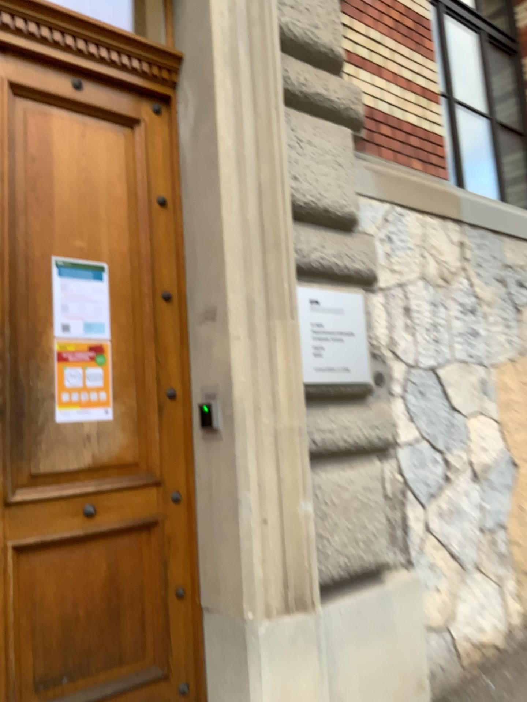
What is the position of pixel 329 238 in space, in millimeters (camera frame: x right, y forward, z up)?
(296, 2611, 463)

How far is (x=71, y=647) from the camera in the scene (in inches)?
79.1

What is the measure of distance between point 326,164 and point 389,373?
1002 millimetres

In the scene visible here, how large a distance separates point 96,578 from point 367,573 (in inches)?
44.3

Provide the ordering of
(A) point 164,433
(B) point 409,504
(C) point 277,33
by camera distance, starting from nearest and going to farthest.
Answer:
(A) point 164,433, (C) point 277,33, (B) point 409,504

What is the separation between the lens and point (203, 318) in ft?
7.69

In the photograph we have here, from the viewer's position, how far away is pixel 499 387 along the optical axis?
11.1ft

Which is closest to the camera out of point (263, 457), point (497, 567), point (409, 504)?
point (263, 457)

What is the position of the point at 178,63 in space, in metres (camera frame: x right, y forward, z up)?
(-0.36, 2.51, 1.19)

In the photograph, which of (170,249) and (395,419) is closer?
(170,249)

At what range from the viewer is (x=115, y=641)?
6.90 feet

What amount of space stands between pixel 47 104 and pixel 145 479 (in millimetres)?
1474

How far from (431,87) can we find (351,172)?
1321mm

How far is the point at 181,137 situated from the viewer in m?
2.48

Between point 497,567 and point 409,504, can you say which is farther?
point 497,567

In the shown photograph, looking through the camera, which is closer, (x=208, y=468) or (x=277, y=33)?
(x=208, y=468)

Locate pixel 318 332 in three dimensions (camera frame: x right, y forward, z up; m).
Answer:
(0.23, 2.43, 0.05)

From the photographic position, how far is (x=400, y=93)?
3416 millimetres

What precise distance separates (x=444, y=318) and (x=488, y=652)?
5.59 ft

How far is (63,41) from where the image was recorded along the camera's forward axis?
2.25 m

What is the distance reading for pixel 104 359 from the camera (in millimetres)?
2227

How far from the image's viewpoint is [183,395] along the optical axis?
7.70ft

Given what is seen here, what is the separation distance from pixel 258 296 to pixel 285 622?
1.17 m
